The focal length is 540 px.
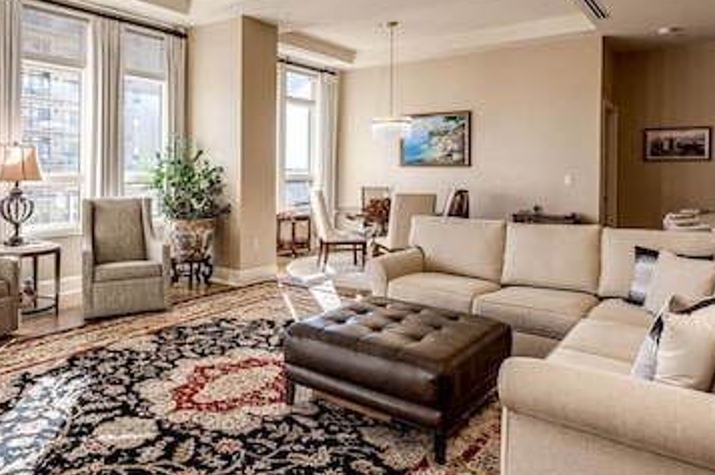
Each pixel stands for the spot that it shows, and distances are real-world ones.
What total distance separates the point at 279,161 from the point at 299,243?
1.38 m

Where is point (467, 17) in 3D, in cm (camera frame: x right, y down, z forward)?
(135, -279, 678)

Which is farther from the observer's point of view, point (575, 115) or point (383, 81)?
point (383, 81)

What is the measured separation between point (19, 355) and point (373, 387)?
252 centimetres

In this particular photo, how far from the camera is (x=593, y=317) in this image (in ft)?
10.9

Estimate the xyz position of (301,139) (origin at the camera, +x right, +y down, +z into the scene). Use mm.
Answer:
(-963, -1636, 8725)

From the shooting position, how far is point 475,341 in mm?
2822

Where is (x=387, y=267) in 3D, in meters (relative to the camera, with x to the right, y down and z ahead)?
(0.20, 0.21, 4.14)

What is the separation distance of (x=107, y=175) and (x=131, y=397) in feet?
10.6

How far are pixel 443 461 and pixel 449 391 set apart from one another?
0.32m

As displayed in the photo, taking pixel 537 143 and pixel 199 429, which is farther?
pixel 537 143

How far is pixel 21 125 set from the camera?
15.3 feet

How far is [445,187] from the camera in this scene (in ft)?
27.5

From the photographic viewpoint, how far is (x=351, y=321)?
299 cm

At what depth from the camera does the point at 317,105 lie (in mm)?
8881

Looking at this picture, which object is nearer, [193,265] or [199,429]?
[199,429]

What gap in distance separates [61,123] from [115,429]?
12.4ft

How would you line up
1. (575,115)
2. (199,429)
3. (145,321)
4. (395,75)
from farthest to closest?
(395,75) > (575,115) > (145,321) > (199,429)

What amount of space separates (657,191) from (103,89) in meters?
7.17

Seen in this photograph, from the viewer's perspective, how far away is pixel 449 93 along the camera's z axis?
8.21m

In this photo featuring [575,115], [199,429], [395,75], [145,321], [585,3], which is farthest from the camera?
[395,75]

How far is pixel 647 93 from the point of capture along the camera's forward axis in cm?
766

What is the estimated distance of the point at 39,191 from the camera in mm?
5046
